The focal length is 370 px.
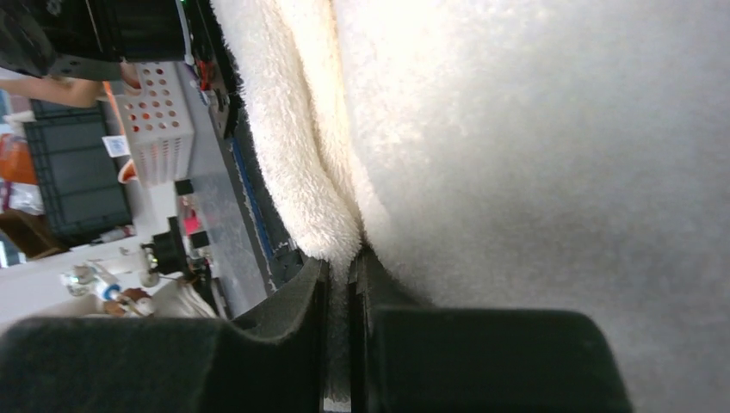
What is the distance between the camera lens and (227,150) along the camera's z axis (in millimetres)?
346

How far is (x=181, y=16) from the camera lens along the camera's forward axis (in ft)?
0.967

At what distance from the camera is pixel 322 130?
12.6 cm

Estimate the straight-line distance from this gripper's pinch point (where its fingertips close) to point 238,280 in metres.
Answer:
0.405

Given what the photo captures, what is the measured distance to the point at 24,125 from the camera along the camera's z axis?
6.225ft

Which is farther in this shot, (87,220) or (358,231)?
(87,220)

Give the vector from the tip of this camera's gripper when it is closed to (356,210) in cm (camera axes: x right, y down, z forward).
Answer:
(0.5, -1.7, -2.6)

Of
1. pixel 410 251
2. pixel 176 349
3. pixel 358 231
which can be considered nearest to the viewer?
pixel 176 349

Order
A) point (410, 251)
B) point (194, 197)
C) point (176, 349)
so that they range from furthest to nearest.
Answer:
point (194, 197), point (410, 251), point (176, 349)

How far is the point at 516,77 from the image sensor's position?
0.066 meters

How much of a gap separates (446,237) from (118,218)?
92.14 inches

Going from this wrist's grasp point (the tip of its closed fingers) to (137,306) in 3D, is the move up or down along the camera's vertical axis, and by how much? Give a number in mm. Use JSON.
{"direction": "down", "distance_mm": 210}

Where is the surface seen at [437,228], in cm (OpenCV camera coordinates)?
(1.7, 0.4, 8.9)

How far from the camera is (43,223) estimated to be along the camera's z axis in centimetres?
191.8

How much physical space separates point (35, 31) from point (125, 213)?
6.870ft

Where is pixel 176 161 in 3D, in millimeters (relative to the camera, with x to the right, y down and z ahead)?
(-309, -81, 609)

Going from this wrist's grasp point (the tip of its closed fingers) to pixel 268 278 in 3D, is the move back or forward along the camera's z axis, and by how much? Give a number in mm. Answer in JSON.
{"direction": "forward", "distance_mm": 176}

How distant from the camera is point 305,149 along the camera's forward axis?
5.10 inches

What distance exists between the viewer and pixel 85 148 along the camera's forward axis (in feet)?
6.502

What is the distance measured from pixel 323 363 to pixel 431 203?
0.156 feet

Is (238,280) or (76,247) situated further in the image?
(76,247)

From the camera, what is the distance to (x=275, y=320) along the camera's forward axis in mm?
75

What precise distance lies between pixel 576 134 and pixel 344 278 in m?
0.083

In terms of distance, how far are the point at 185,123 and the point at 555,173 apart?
530 millimetres

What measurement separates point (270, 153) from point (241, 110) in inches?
7.18

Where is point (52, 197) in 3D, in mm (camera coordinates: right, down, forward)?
(-1599, -66, 1882)

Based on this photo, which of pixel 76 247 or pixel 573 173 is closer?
pixel 573 173
